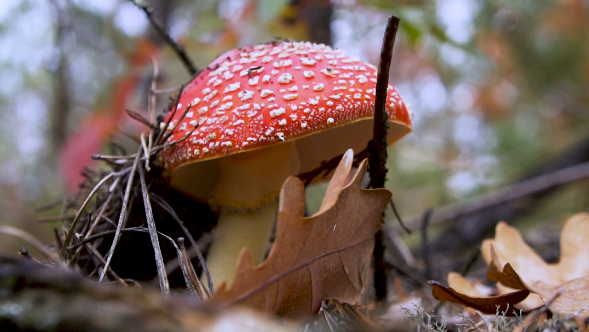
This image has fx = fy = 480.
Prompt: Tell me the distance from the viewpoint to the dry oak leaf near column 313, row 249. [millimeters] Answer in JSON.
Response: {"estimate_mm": 179}

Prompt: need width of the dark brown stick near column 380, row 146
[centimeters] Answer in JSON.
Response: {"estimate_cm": 0.7}

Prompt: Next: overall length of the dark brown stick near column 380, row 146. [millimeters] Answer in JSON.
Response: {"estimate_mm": 121}

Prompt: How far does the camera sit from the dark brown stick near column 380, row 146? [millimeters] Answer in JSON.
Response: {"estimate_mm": 204}

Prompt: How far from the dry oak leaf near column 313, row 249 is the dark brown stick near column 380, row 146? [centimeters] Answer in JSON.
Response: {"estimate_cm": 5.5}

